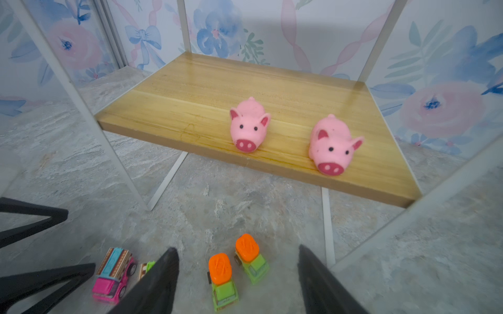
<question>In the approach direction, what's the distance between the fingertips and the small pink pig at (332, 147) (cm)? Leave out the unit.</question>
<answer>5.3</answer>
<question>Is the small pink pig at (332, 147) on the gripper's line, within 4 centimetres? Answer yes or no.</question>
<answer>no</answer>
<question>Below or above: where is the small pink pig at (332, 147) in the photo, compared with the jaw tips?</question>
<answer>above</answer>
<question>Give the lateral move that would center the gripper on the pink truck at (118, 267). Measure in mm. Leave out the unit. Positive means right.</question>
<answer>-136</answer>
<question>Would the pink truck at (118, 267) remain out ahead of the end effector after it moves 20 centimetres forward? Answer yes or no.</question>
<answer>no</answer>
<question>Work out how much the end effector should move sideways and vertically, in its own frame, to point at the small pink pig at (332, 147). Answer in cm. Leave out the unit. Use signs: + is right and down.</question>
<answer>6.9, -3.6</answer>
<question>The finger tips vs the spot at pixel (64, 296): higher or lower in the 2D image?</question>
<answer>higher</answer>
